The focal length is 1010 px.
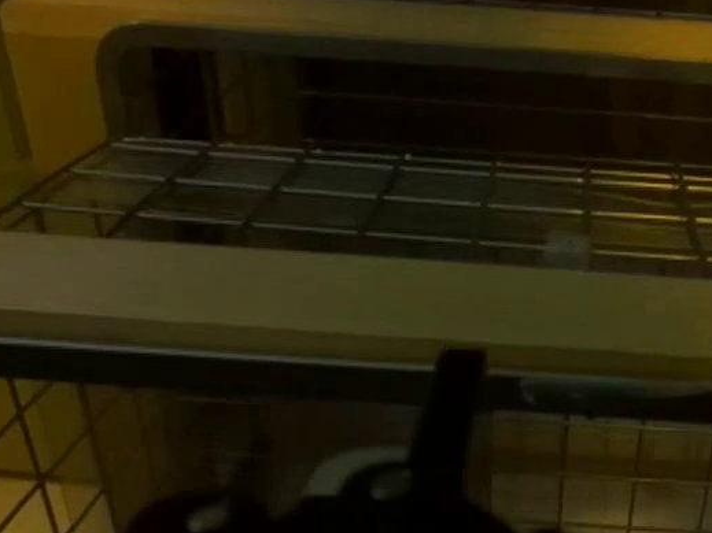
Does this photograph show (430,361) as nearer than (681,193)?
Yes

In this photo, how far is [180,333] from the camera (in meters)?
0.226

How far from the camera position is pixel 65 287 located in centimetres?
23.9

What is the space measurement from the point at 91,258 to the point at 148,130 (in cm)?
26.5

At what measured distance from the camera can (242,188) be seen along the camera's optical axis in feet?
1.199

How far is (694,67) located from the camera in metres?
0.366

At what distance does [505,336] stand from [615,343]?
0.077ft

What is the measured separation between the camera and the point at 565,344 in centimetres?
21.0

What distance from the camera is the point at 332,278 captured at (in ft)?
0.776

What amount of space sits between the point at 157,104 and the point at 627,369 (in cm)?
36.0

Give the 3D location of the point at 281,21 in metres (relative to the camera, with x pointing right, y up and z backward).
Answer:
(-0.029, 0.103, -0.438)

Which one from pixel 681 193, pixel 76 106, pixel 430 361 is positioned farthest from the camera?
pixel 76 106

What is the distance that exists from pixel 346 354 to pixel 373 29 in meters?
0.235

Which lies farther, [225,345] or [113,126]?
[113,126]

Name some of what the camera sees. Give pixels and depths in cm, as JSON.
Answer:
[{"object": "topmost shelf", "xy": [556, 315], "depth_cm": 21.8}]

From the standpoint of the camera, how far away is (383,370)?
0.712 ft

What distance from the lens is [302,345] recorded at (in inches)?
8.73

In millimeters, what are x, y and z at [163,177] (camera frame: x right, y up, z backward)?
(-66, 31, -378)
